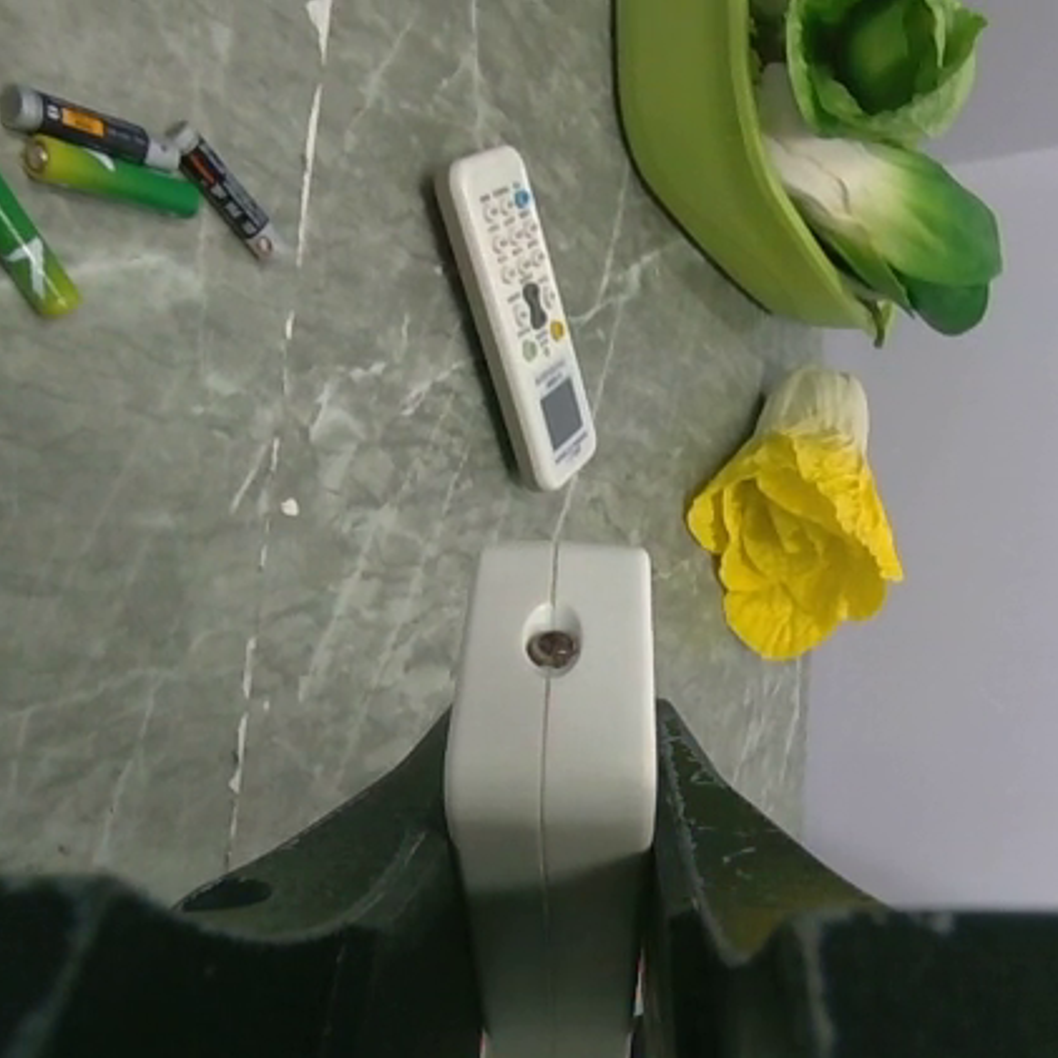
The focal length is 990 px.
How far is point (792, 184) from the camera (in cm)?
50.0
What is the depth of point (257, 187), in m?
0.29
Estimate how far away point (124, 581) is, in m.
0.25
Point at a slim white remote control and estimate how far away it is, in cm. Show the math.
Location: (496, 232)
Edges: (474, 156), (565, 483)
Apparent span = √((565 - 474)² + (483 - 156)²) = 339 px
Physical span ≈ 13.0 cm
Distance = focal length · physical span / apparent span = 990 · 13.0 / 339 = 38.0 cm
